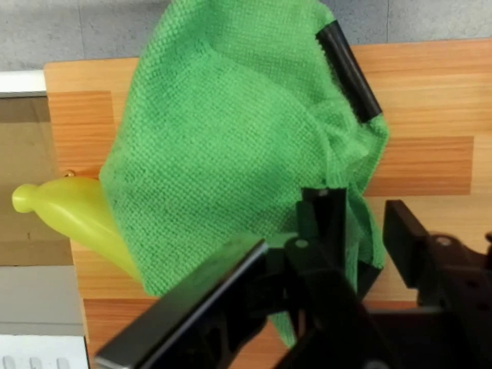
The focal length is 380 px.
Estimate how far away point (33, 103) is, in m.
0.297
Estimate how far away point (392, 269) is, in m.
0.200
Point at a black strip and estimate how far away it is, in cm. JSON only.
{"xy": [348, 70], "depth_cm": 17.2}
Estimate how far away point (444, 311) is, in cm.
9.0
